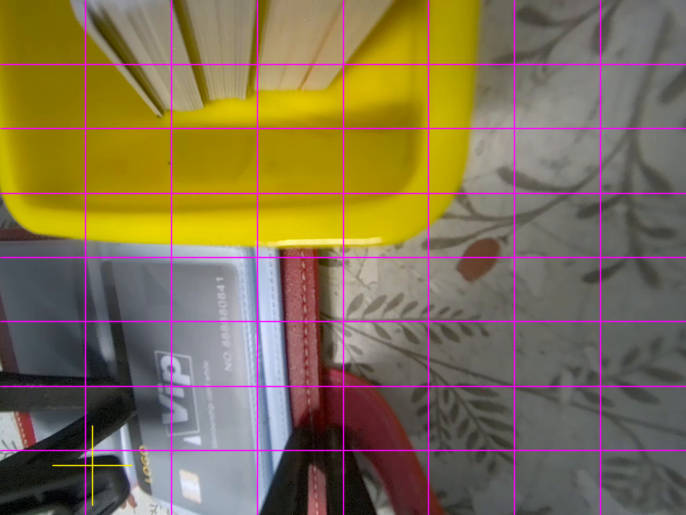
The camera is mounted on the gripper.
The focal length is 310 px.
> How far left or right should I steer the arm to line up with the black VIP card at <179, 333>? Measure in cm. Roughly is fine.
left by 4
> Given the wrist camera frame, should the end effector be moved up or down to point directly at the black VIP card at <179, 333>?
up
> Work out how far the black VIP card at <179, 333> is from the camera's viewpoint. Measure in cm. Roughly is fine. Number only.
10
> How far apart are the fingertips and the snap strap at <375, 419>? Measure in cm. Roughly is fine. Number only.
2
